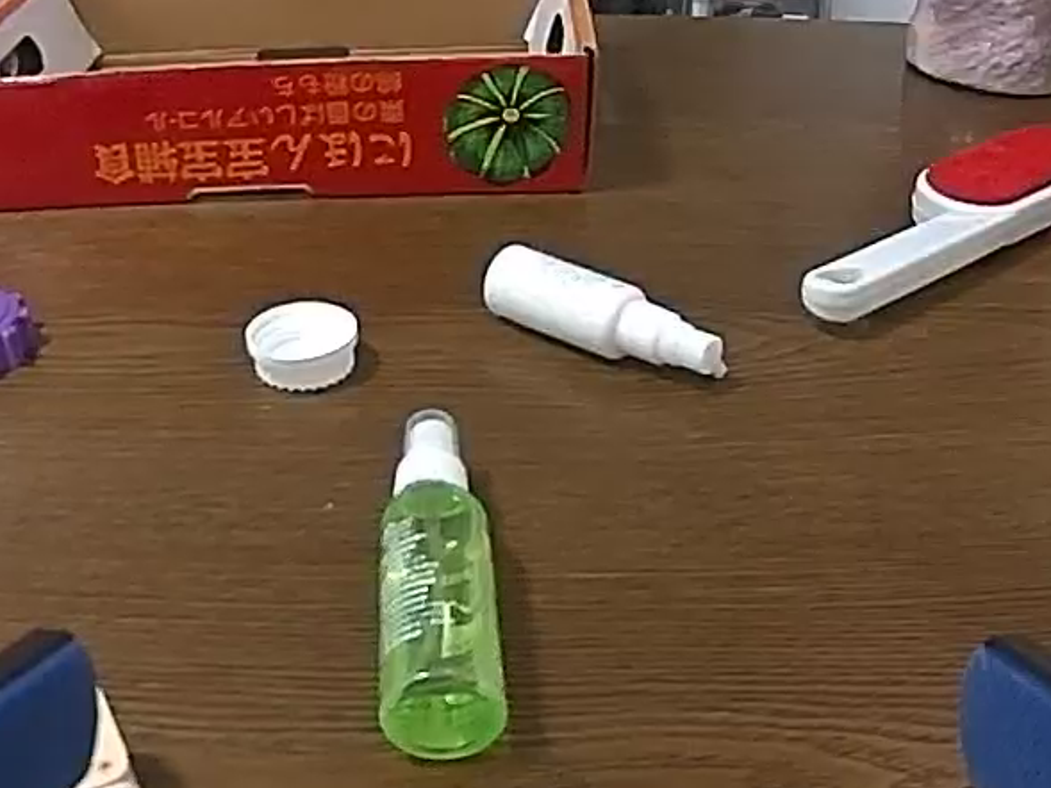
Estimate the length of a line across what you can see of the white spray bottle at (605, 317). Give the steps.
Real span ≈ 10.2 cm
Edges: (486, 271), (727, 366)
Span in pixels = √((727 − 486)² + (366 − 271)²) = 259 px
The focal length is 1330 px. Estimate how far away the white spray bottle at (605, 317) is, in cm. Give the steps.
Depth = focal length × real span ÷ span in pixels = 1330 × 10.2 ÷ 259 = 52.4 cm
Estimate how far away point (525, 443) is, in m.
0.46
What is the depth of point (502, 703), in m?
0.33
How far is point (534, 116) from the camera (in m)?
0.62
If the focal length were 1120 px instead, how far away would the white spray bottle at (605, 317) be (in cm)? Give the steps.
Depth = focal length × real span ÷ span in pixels = 1120 × 10.2 ÷ 259 = 44.1 cm
